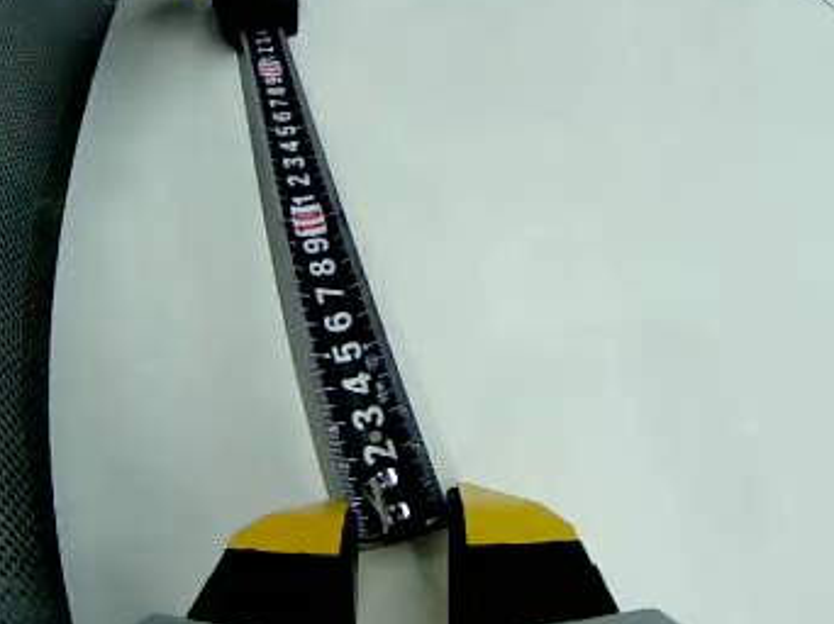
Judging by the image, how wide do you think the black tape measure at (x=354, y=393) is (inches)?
Approx. 1.0 inches
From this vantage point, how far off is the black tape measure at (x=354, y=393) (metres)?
Approx. 0.138 metres
